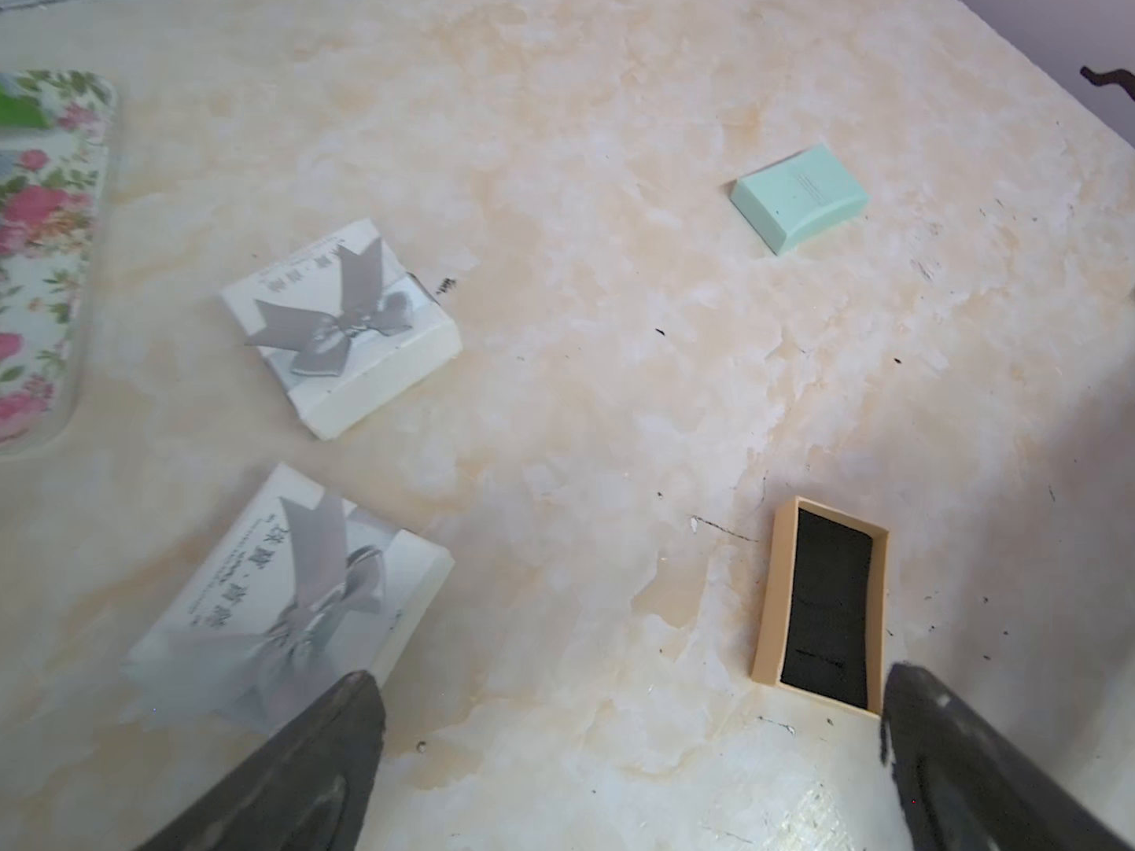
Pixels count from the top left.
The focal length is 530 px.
Prompt: Would a finger opening of 9 centimeters be too small for the mint-green block located at column 797, row 197? Format: JSON
Response: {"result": false}

Prompt: To place the white ribboned box located at column 309, row 285 at the mint-green block located at column 797, row 197, which direction across the image would it travel, left or right? Format: JSON
Response: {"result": "right"}

Prompt: Along the horizontal axis of the image, is the tan box located at column 828, row 627 left or right of the white ribboned box located at column 309, row 285? Format: JSON
Response: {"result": "right"}

